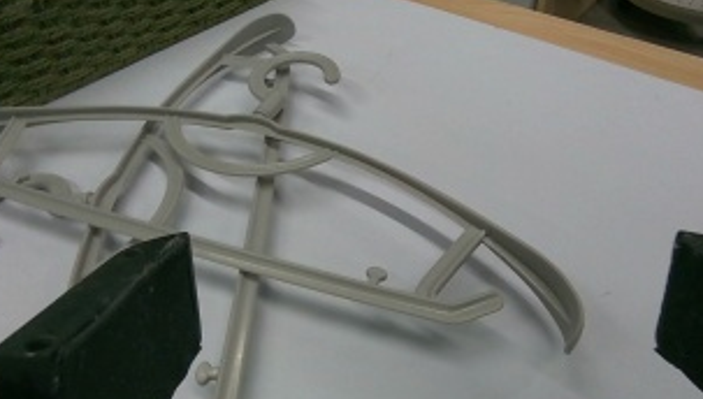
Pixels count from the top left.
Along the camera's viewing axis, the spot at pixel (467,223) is 25.7cm out.
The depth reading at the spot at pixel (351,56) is 42.7cm.
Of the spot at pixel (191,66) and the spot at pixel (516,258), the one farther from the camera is the spot at pixel (191,66).
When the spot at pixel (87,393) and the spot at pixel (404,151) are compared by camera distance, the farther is the spot at pixel (404,151).
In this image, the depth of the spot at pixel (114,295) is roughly 6.8cm.
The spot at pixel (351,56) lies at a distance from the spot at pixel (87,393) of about 39.3cm.
